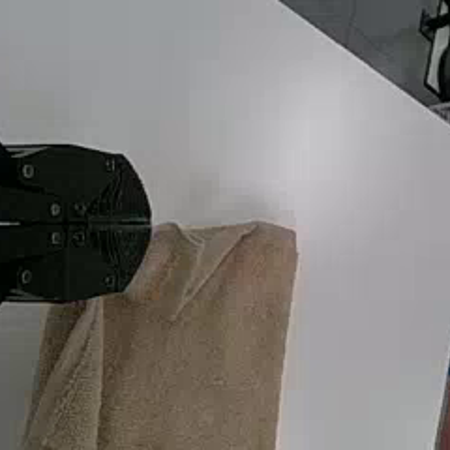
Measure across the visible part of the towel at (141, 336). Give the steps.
Real size ≈ 18.9 cm
Edges: (44, 336), (285, 336)
Size in the image = 285 - 44 = 241 px
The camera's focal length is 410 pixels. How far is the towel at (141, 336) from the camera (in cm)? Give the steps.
Distance from the camera = focal length * real size / size in the image = 410 * 18.9 / 241 = 32.2 cm
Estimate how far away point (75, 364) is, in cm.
23.3
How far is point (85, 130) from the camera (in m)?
0.261
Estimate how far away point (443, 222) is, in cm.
51.0
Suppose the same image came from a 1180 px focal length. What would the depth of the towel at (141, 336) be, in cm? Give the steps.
Distance from the camera = focal length * real size / size in the image = 1180 * 18.9 / 241 = 92.5 cm
